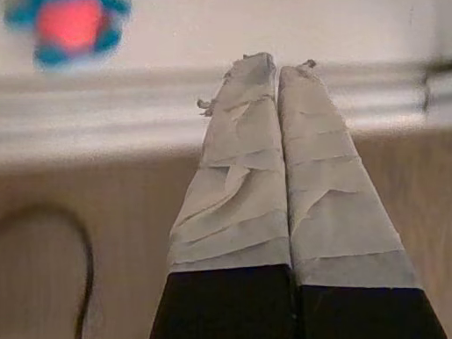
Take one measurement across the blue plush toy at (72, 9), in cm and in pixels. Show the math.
Physical span ≈ 14.4 cm
Edges: (10, 9), (129, 9)
Apparent span = 129 - 10 = 119 px
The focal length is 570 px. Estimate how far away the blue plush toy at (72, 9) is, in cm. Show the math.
Depth = focal length * physical span / apparent span = 570 * 14.4 / 119 = 69.0 cm
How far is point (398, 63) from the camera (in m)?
0.937
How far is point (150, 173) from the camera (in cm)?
83.9
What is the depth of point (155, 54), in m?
0.790
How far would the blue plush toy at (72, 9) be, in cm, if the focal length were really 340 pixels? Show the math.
Depth = focal length * physical span / apparent span = 340 * 14.4 / 119 = 41.1 cm
